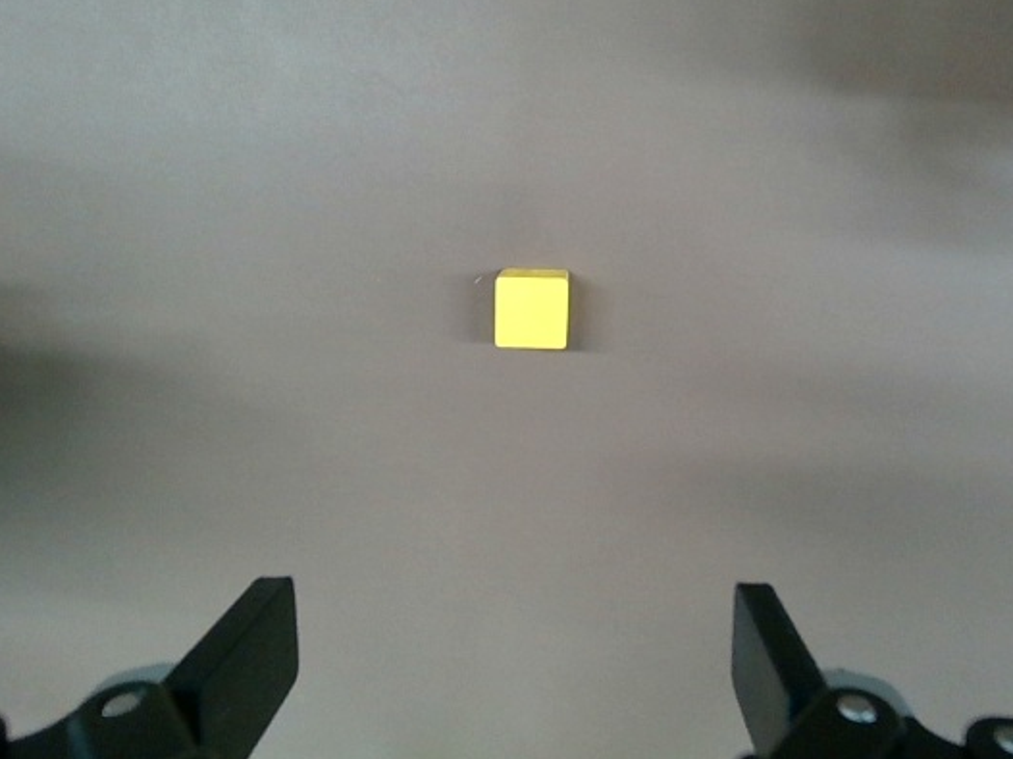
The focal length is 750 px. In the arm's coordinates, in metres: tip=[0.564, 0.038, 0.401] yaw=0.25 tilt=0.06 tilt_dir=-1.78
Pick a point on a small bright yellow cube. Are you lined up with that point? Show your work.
Small bright yellow cube: at (530, 297)
Where the gripper would land: (564, 329)
Error right in the image ≈ -0.023 m
Error up in the image ≈ 0.022 m
Image right, in the arm's axes = (cos(yaw), sin(yaw)) = (cos(0.25), sin(0.25)) = (0.969, 0.247)
Image up, in the arm's axes = (-sin(yaw), cos(yaw)) = (-0.247, 0.969)
Move = error right × image right + error up × image up = -0.023 × (0.969, 0.247) + 0.022 × (-0.247, 0.969) = (-0.028, 0.016) m
Target = tip + move = (0.564, 0.038) + (-0.028, 0.016) = (0.536, 0.054) m
Distance to move = √((-0.028)² + 0.016²) = 0.032 m
Lined up (within 0.02 m)? 0.032 ≥ 0.02, so no
